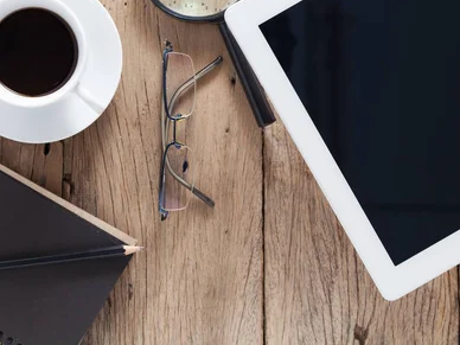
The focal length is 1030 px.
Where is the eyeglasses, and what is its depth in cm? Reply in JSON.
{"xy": [173, 132], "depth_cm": 85.6}
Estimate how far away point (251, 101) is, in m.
0.842
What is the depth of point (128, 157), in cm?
86.0
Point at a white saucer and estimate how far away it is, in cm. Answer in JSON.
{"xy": [66, 106], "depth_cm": 81.0}
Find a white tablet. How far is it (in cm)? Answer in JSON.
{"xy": [411, 95], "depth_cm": 73.9}
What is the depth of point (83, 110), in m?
0.813
